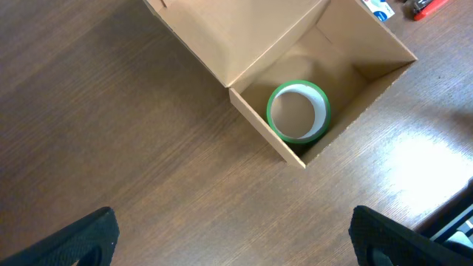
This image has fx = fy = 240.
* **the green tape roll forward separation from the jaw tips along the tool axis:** 27.9 centimetres.
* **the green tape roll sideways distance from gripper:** Right 9.5 centimetres.
